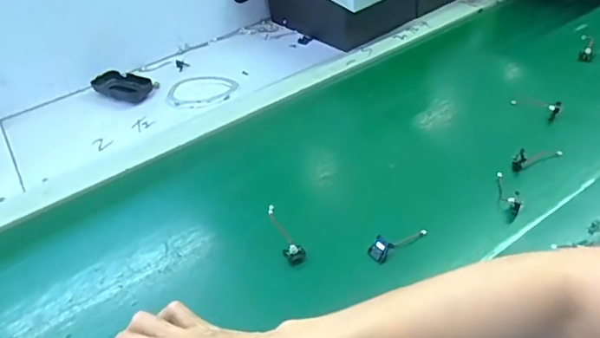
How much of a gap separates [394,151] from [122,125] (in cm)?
42.9

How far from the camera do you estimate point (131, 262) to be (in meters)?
0.552

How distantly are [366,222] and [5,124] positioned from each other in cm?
63.2

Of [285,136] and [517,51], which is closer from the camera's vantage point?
[285,136]

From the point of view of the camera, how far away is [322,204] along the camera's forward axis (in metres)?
0.752

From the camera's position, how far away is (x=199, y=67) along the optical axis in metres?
0.899

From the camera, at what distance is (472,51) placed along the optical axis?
0.906 m

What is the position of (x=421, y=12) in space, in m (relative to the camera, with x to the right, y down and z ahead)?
(0.238, -0.306, 0.955)

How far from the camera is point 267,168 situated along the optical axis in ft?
2.411

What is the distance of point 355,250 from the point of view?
741 millimetres

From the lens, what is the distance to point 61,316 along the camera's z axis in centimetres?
51.7

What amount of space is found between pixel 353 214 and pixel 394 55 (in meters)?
0.304

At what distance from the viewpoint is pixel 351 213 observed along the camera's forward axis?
0.753 metres

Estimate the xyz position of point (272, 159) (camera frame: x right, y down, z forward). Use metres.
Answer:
(-0.041, -0.015, 0.740)

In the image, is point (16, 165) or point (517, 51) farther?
point (517, 51)

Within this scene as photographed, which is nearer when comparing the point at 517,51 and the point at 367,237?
the point at 367,237

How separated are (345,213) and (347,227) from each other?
2.1 centimetres

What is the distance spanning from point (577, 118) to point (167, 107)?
0.602 metres

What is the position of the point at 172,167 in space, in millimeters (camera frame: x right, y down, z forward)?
(-172, -2, 663)

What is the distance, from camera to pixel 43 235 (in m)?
0.589

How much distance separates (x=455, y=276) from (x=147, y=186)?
0.438 metres
